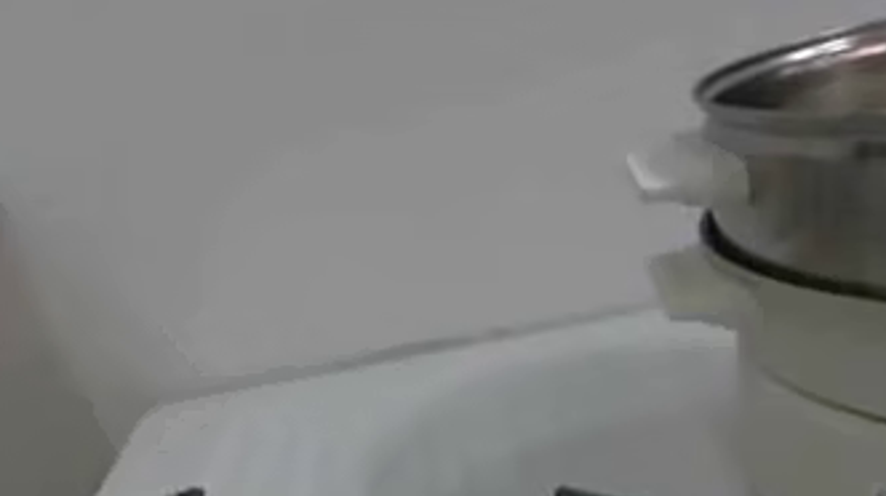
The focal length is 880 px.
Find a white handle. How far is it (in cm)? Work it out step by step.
Position in the image: (687, 172)
Edge pixels: (632, 180), (740, 162)
Size in pixels = sqrt((740 - 632)^2 + (180 - 162)^2) = 109 px
Actual size ≈ 4.6 cm
Distance from the camera = focal length * actual size / size in pixels = 880 * 4.6 / 109 = 37.1 cm
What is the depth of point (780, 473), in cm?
41.7
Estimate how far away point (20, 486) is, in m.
0.829
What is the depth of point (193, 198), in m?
0.738
